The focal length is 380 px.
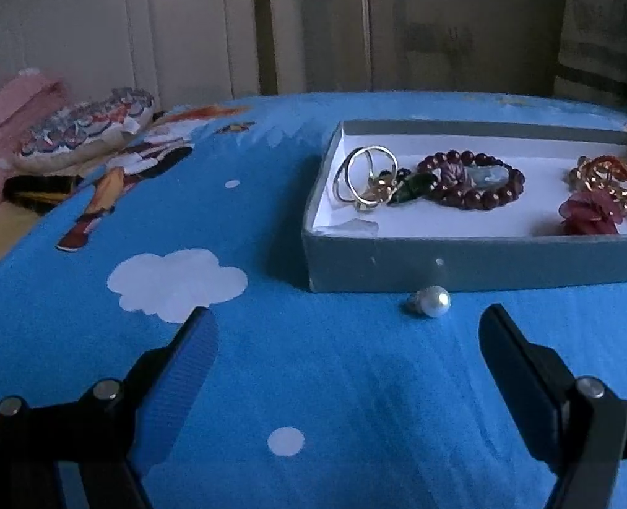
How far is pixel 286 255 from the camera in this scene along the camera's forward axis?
0.21 m

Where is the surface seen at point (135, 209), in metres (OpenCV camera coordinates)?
(-0.142, -0.032, 0.280)

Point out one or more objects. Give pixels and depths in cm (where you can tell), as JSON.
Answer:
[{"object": "patterned cushion", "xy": [91, 127], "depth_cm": 65.2}, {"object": "shallow grey box", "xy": [524, 260], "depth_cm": 15.7}, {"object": "pearl earring", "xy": [431, 301], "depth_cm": 16.1}, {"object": "dark red bead bracelet", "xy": [471, 179]}]

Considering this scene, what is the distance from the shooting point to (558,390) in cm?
6.6

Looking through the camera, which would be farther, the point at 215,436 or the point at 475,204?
the point at 475,204

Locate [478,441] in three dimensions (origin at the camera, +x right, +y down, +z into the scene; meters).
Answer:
(0.055, 0.067, 0.113)

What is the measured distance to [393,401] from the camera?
13.3 centimetres

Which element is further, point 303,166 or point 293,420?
point 303,166

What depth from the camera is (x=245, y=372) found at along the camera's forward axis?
0.15 metres

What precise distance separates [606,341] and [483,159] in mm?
180

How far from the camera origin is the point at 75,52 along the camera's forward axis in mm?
930

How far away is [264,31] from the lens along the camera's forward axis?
87.0 cm

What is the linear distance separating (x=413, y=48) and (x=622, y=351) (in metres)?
0.94

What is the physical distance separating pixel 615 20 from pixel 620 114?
0.26 meters

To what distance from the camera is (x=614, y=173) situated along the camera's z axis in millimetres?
230

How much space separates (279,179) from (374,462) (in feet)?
0.75

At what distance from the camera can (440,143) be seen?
0.30 metres

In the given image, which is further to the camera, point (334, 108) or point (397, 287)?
point (334, 108)
